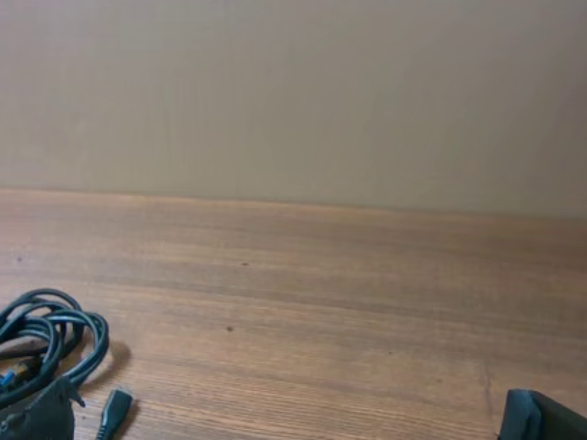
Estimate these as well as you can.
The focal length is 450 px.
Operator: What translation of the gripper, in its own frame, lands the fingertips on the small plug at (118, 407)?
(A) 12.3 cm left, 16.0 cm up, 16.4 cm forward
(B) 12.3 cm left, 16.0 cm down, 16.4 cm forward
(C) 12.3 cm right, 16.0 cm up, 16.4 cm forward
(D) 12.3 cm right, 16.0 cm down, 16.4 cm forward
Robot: (B)
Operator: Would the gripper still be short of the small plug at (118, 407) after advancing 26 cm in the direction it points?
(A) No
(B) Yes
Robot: (A)
